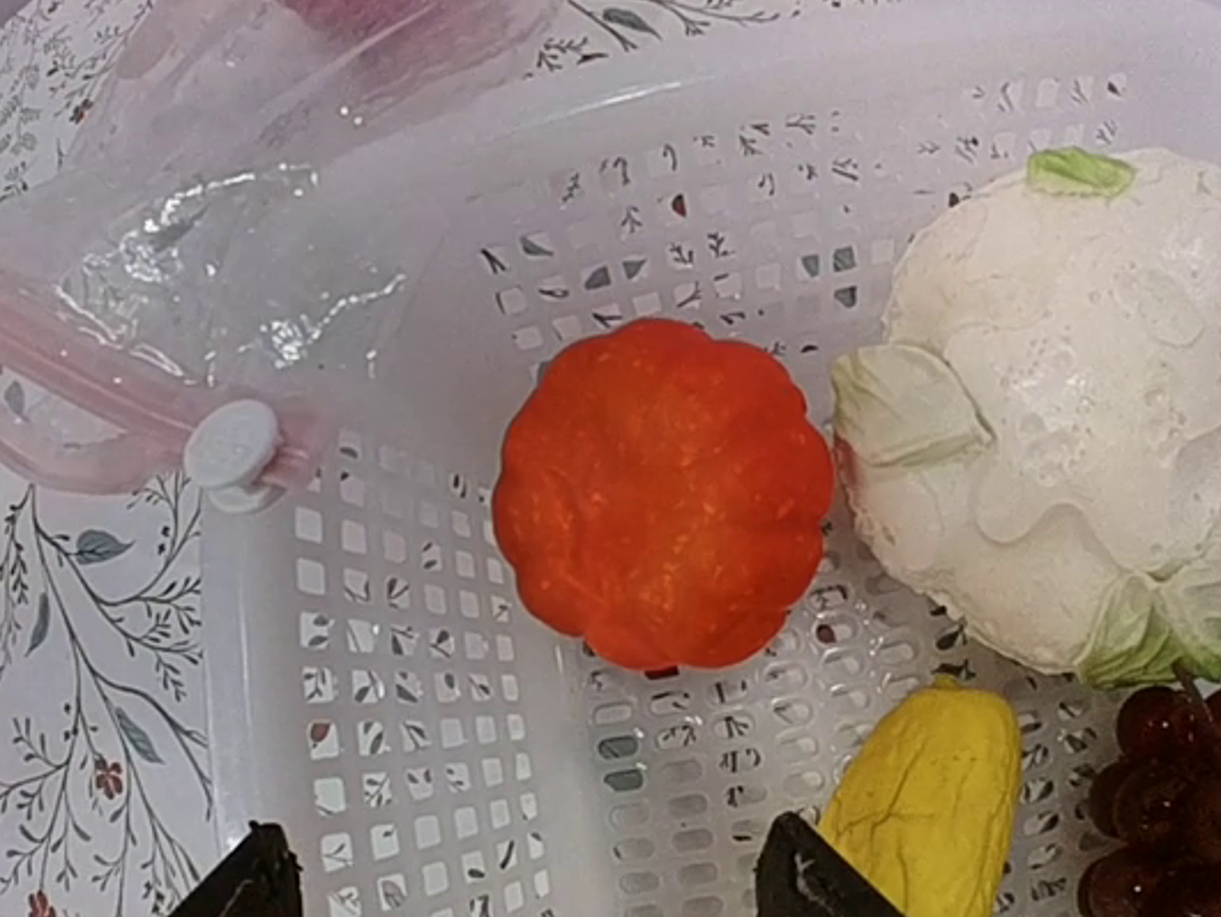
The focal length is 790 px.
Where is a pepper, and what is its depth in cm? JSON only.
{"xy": [666, 473], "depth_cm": 15.2}
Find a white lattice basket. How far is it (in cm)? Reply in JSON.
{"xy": [524, 821], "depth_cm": 18.6}
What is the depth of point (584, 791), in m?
0.201
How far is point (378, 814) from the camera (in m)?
0.139
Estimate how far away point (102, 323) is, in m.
0.310
